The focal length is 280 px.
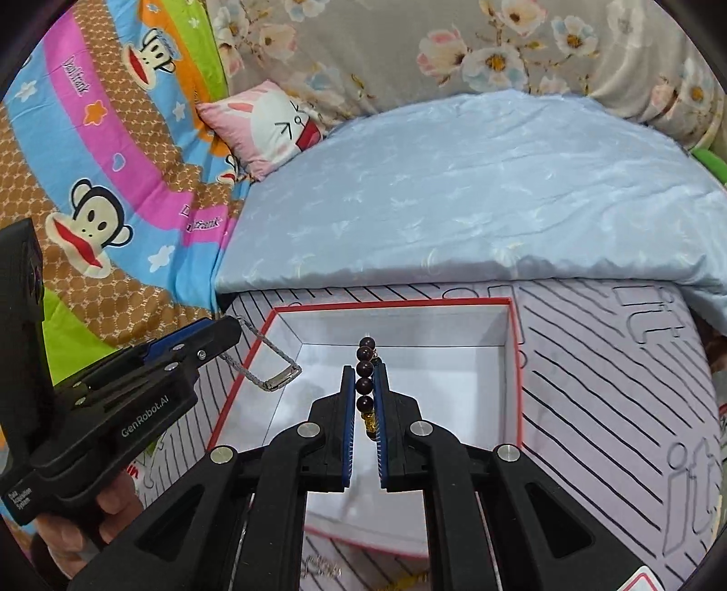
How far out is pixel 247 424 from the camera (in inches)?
9.29

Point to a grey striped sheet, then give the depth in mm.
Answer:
[591, 364], 189 mm

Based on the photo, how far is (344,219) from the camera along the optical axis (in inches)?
16.37

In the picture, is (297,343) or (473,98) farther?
(473,98)

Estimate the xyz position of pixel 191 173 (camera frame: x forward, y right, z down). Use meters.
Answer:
(0.569, -0.449, -0.342)

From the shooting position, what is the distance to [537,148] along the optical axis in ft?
1.361

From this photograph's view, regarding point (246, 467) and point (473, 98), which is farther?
point (473, 98)

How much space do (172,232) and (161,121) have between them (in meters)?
0.340

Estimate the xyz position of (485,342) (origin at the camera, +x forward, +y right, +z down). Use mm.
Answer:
(241, 111, 33)

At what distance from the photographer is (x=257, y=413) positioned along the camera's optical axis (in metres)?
0.250

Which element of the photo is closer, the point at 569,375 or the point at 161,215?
the point at 569,375

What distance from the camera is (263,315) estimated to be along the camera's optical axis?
15.16 inches

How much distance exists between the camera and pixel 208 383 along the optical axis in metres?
0.331

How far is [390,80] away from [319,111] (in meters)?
0.297

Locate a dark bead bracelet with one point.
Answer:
(365, 353)

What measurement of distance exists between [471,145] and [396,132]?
28.4cm

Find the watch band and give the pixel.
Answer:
[273,366]

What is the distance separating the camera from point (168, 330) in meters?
0.414

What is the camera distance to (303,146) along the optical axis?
0.833 meters

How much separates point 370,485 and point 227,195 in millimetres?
656
